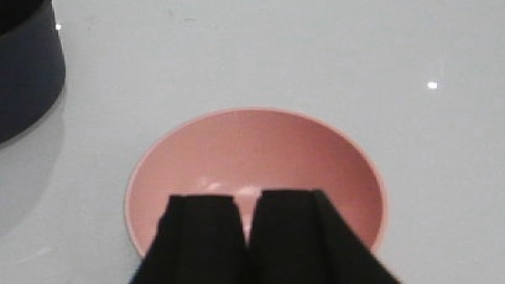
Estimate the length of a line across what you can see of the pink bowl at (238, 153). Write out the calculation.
Real size ~ 13.3 cm
Edge pixels: (129, 183), (379, 176)
Size in the image = sqrt((379 - 129)**2 + (183 - 176)**2) = 250 px
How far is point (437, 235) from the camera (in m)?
0.361
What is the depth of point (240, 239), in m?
0.095
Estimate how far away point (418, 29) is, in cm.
54.0
